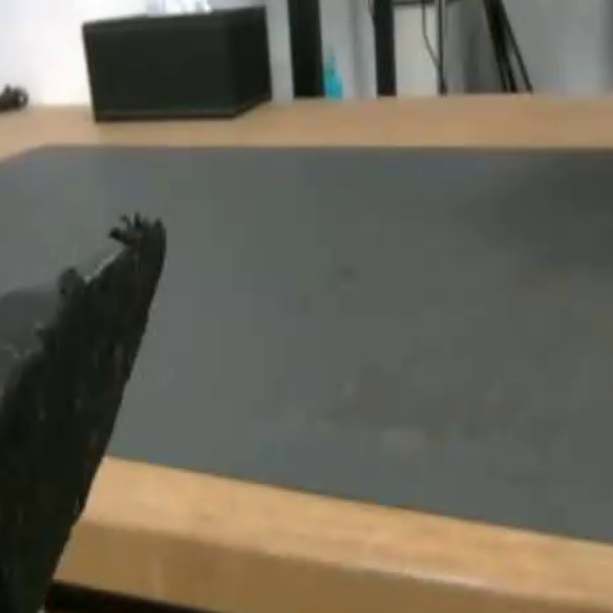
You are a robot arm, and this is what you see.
<question>What's the span of the black tissue box along its longest direction, in m? Number only.</question>
<answer>0.226</answer>
<question>Could you estimate how far the black tissue box is from the camera, in m? Number only.</question>
<answer>0.796</answer>
